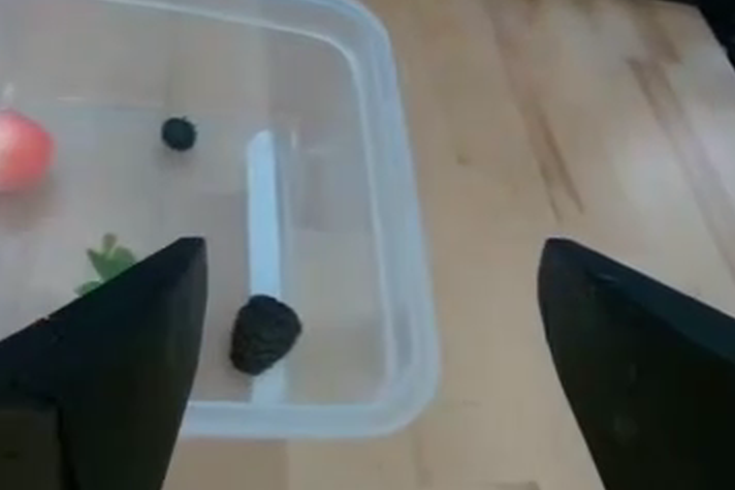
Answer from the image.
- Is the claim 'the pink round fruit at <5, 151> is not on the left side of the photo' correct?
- no
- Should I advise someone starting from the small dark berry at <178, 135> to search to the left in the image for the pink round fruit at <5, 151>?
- yes
